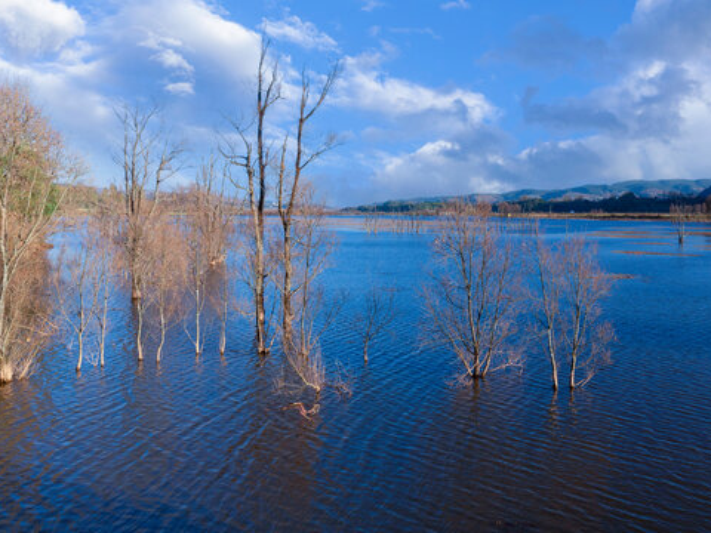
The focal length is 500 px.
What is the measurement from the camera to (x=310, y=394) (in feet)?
62.9

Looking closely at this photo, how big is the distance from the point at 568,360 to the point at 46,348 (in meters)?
24.7

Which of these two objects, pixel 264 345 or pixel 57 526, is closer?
pixel 57 526

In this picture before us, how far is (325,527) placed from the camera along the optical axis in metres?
11.1

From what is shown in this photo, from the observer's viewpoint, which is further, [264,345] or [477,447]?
[264,345]

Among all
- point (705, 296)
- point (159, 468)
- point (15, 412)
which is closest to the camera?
point (159, 468)

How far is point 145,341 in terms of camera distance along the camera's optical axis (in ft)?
87.8

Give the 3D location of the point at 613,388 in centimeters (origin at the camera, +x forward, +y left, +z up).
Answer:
(1891, -1005, -475)

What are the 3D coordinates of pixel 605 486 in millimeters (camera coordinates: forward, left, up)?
(12274, -6292, -5543)

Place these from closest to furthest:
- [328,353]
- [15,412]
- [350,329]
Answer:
1. [15,412]
2. [328,353]
3. [350,329]

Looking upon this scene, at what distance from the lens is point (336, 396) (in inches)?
744

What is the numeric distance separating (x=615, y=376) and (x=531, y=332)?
6.90 metres

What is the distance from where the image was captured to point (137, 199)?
4073 cm

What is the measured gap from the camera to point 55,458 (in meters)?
14.5

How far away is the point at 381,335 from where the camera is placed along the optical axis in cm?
2765

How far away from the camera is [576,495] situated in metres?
12.0

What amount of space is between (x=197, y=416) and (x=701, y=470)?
15.1 meters

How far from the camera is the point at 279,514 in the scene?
11657 mm

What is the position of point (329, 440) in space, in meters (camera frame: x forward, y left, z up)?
(15.26, 0.75, -5.24)

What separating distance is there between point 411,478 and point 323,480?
7.38 ft

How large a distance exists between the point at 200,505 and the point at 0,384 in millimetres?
12776

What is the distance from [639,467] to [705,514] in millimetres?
2191

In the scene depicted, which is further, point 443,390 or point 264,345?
point 264,345
